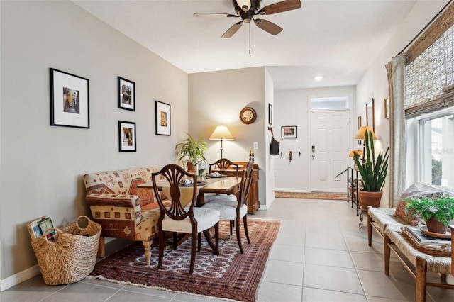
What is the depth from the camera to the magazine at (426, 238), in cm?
179.7
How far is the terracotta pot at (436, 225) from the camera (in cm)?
182.2
